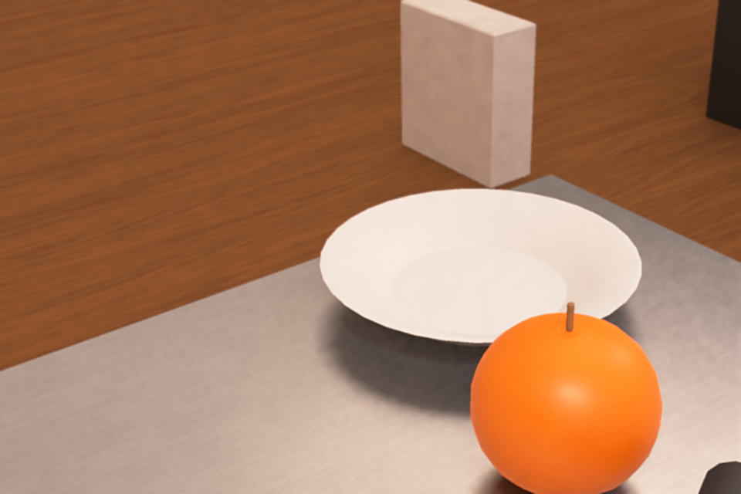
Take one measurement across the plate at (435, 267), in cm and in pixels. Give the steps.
Physical size ≈ 13.8 cm
Edges: (320, 267), (641, 267)
Apparent size = 641 - 320 = 321 px
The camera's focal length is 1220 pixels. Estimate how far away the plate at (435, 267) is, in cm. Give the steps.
Depth = focal length · physical size / apparent size = 1220 · 13.8 / 321 = 52.4 cm
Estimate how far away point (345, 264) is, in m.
0.54
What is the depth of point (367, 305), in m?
0.51
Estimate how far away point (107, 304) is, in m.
2.37
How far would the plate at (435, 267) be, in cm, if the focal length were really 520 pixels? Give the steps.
Depth = focal length · physical size / apparent size = 520 · 13.8 / 321 = 22.4 cm
